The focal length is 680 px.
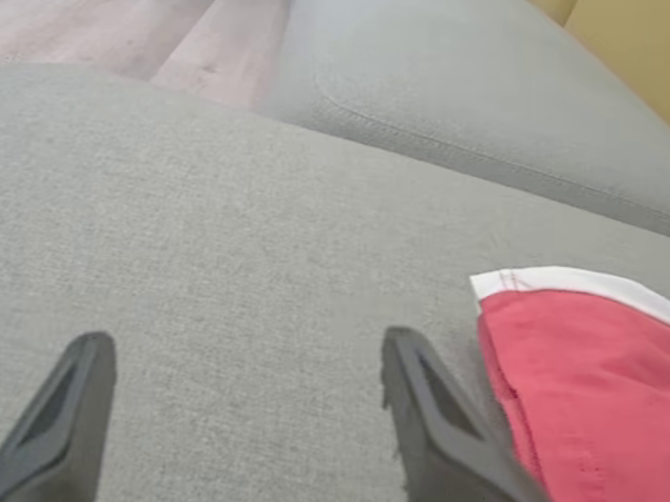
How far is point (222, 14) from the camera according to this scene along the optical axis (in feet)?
6.922

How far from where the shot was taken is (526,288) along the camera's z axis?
306 mm

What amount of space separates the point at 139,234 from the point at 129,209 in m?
0.022

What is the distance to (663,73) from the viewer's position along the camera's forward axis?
3.941ft

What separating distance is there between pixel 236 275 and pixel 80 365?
218 mm

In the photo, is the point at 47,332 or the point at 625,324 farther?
the point at 625,324

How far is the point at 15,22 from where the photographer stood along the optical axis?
4.952 ft

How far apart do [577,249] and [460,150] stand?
281mm

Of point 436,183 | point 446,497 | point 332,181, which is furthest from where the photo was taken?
point 436,183

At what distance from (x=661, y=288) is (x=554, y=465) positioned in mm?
249

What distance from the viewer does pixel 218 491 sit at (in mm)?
217

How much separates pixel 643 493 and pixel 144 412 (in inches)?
6.59

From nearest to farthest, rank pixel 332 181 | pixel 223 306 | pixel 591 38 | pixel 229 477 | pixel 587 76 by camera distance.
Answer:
pixel 229 477, pixel 223 306, pixel 332 181, pixel 587 76, pixel 591 38

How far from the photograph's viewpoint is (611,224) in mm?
526

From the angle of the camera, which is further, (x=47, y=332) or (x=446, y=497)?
(x=47, y=332)

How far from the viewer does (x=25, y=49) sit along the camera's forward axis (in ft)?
4.607

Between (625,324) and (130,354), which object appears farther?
(625,324)

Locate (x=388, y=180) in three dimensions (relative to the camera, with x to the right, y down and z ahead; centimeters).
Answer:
(3.5, -4.7, 46.8)

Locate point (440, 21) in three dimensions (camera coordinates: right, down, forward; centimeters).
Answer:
(14.7, -32.6, 100.9)

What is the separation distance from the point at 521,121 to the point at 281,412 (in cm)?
59.5

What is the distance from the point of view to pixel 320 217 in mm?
383

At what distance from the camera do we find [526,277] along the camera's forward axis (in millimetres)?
312

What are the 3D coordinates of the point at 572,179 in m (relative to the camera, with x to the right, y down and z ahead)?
(0.239, -0.072, 0.732)
